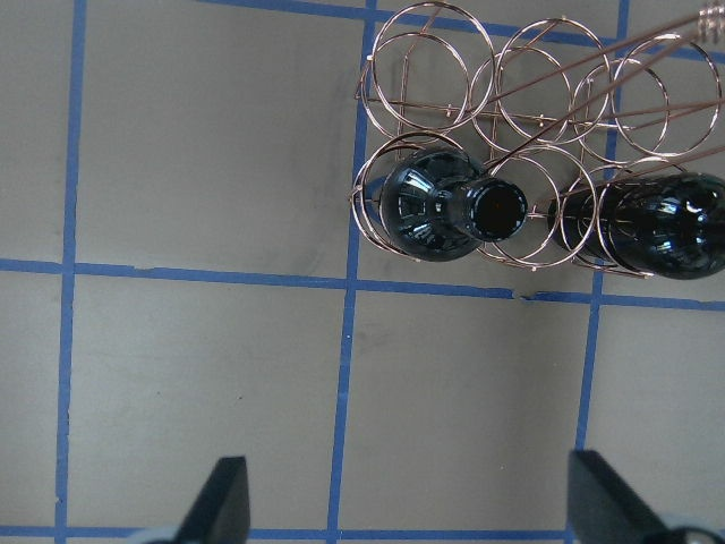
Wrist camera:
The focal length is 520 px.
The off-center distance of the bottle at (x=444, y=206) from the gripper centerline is 3.0 cm right.
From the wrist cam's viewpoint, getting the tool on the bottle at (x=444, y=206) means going up.
